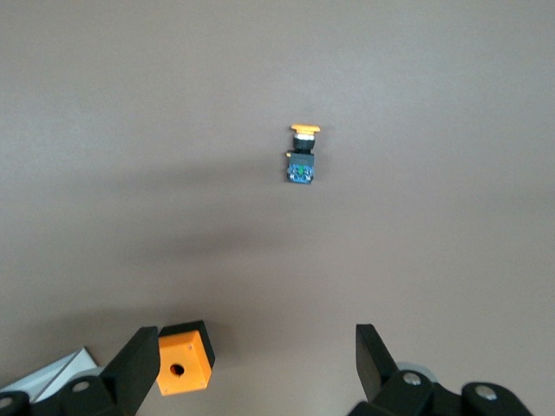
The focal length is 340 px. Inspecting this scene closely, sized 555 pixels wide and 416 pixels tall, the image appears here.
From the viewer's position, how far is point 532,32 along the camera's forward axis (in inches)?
16.77

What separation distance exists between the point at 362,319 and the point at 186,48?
1.554 feet

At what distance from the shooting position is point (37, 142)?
481 mm

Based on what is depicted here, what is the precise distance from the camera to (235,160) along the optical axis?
479 mm

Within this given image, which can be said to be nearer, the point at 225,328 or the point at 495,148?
the point at 495,148

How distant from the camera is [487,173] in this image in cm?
47.0

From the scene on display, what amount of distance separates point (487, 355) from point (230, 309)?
424 millimetres

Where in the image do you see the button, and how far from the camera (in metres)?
[303, 156], 0.451 metres

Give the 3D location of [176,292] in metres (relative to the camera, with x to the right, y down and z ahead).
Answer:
(-0.163, 0.132, 0.530)

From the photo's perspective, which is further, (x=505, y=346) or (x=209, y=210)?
(x=505, y=346)

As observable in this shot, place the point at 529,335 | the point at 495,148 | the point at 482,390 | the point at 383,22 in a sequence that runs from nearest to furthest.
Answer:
the point at 482,390
the point at 383,22
the point at 495,148
the point at 529,335

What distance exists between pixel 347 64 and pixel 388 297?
348 mm

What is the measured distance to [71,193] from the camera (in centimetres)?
49.8

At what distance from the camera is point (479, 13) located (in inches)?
16.65

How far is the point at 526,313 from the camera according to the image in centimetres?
51.9

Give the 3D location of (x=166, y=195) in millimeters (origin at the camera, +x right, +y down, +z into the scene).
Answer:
(-167, -21, 494)

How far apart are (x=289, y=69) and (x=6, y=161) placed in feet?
1.420

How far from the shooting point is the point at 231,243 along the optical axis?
1.668 ft
